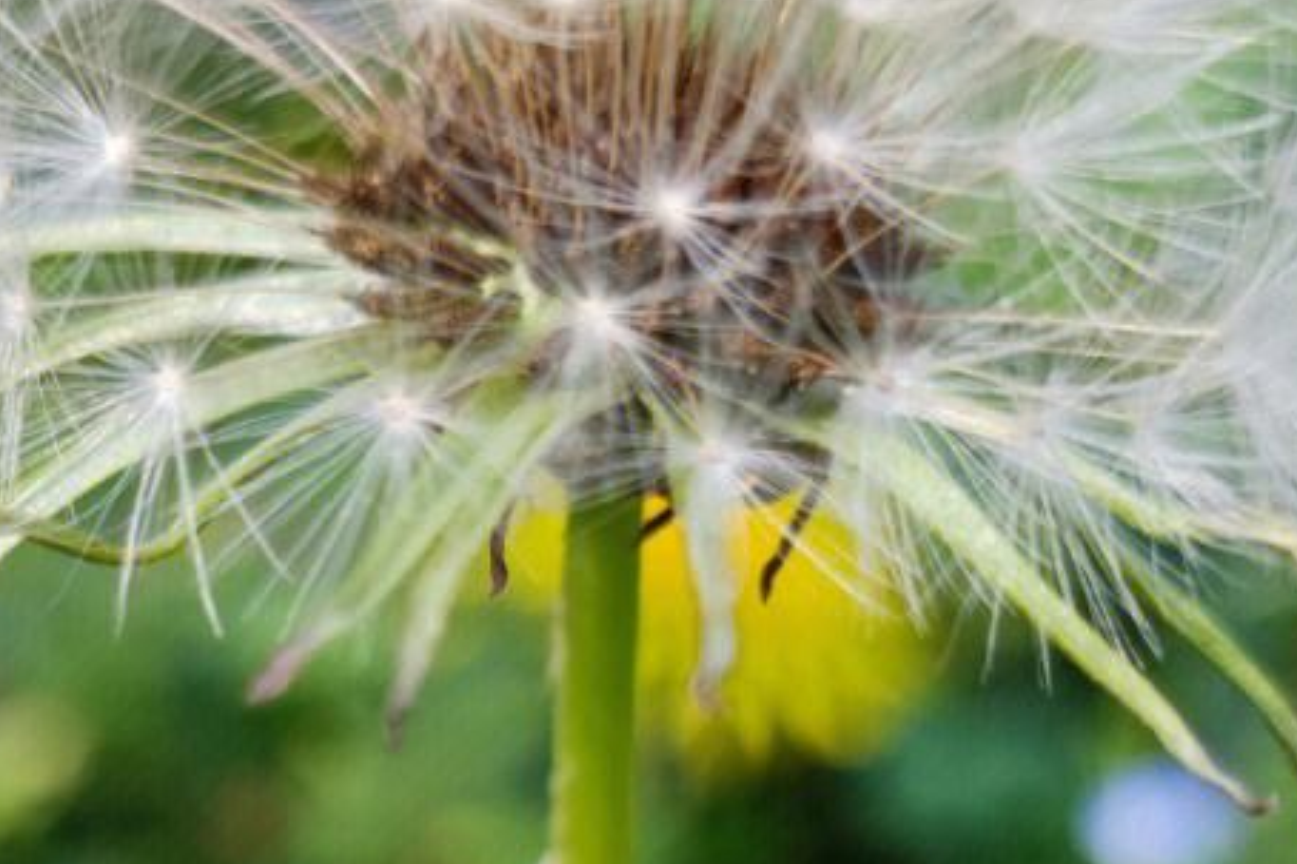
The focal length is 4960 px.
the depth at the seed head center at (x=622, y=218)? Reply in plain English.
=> The depth at the seed head center at (x=622, y=218) is 13.0 centimetres.
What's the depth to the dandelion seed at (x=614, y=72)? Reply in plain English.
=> From the viewpoint of this photo, the dandelion seed at (x=614, y=72) is 13.3 centimetres away.
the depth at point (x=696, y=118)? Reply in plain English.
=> Looking through the camera, point (x=696, y=118) is about 13.3 centimetres away.
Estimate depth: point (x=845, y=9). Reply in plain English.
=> In camera coordinates, point (x=845, y=9) has a depth of 13.2 centimetres.
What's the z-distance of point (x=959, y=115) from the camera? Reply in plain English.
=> Point (x=959, y=115) lies at roughly 13.6 centimetres from the camera.
